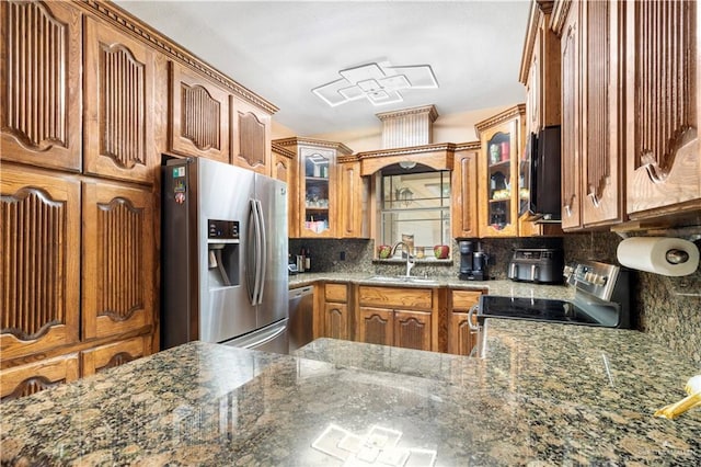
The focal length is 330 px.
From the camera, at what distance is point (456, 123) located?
135 inches

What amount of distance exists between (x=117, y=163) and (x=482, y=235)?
276cm

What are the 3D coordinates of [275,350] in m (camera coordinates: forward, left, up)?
(2.39, 0.54, -0.84)

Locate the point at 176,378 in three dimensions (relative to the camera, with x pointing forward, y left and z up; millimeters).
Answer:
(700, 368, -307)

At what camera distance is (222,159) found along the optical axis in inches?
88.6

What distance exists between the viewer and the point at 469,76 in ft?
8.59

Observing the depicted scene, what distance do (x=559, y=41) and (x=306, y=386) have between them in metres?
1.73

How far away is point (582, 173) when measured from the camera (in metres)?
1.05

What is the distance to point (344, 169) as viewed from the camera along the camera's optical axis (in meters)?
3.59

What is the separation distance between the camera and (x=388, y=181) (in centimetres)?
378

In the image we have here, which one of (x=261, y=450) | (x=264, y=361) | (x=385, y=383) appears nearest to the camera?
(x=261, y=450)

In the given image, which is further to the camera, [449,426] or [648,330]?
[648,330]

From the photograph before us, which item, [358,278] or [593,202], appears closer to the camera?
[593,202]

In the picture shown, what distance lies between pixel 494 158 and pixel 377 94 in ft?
3.85

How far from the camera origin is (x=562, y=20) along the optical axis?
134cm

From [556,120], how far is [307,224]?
8.43 feet

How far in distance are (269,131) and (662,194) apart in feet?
8.54

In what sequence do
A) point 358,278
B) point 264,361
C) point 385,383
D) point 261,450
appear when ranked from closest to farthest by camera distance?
1. point 261,450
2. point 385,383
3. point 264,361
4. point 358,278

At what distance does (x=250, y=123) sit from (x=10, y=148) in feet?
4.77

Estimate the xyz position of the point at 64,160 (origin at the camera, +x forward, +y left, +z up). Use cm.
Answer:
(142, 123, 31)

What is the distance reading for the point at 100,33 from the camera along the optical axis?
1.56 metres

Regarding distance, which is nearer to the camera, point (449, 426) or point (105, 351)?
point (449, 426)

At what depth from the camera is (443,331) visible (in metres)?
2.90
